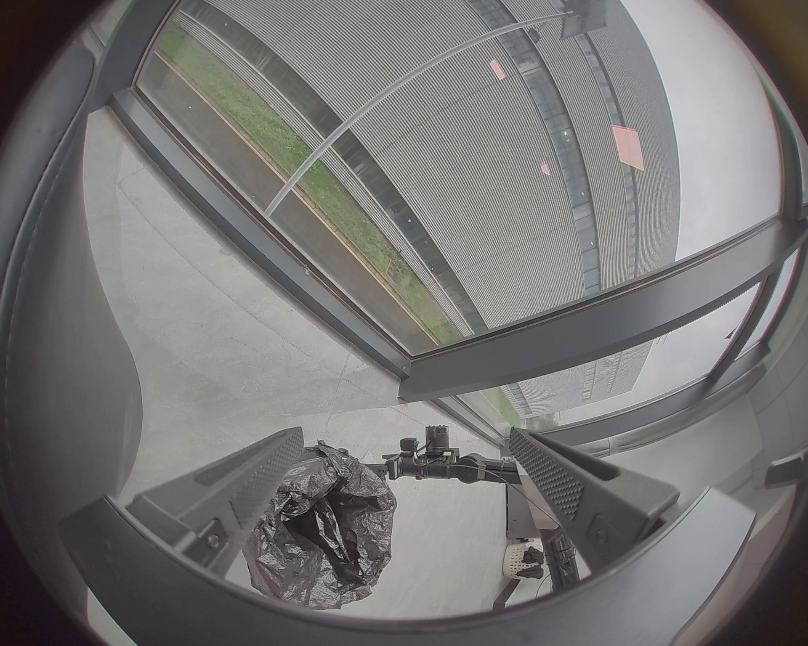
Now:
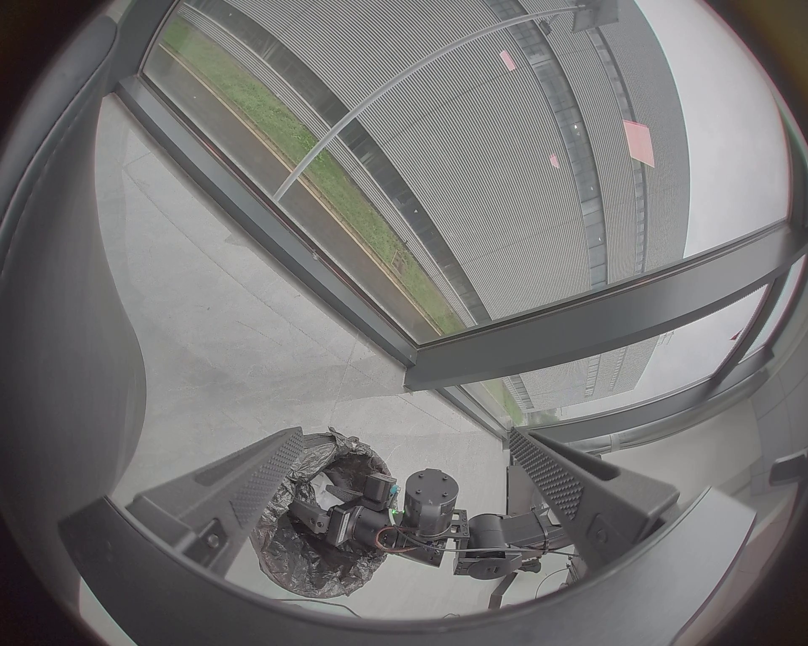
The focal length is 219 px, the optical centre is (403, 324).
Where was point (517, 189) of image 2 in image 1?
[509, 198]
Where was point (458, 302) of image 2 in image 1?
[453, 310]
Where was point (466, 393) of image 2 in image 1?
[462, 402]
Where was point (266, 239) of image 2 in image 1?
[258, 251]
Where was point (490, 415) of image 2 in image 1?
[486, 424]
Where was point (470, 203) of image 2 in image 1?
[462, 213]
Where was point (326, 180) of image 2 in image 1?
[320, 191]
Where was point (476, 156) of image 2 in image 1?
[467, 166]
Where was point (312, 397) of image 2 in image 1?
[306, 411]
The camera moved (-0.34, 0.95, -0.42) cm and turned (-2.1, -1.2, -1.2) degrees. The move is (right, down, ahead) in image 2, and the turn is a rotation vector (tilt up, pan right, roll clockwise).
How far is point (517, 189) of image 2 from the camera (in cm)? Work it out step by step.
Match in image 1: (509, 198)
Lens distortion: too large to triangulate
Depth by eye ≈ 39.9 cm
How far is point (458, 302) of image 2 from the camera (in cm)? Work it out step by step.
Match in image 1: (453, 310)
Lens distortion: small
Without the rotation = (453, 310) rotated by (2.1, 1.2, 1.2) degrees = (458, 303)
Disparity in y = 303 − 302 = 1 px, too small to triangulate
Depth by eye ≈ 68.6 cm
